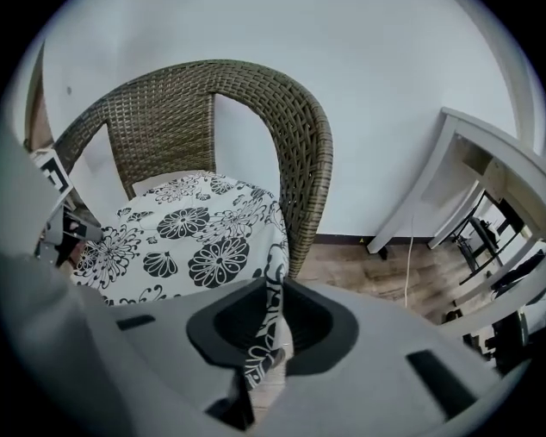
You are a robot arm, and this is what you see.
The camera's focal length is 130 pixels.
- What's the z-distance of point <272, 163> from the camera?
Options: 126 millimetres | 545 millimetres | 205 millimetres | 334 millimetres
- 334 millimetres
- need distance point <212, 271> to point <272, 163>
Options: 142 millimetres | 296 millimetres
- 296 millimetres
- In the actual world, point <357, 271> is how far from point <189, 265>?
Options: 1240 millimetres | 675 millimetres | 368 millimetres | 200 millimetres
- 675 millimetres
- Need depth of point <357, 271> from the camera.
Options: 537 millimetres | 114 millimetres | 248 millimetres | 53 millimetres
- 537 millimetres
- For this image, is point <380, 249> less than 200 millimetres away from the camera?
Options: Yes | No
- No
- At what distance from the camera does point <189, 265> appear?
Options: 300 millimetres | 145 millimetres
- 145 millimetres
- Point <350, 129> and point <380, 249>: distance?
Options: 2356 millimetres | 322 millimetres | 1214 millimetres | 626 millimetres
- 626 millimetres
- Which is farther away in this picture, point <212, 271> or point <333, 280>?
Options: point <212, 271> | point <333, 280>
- point <333, 280>
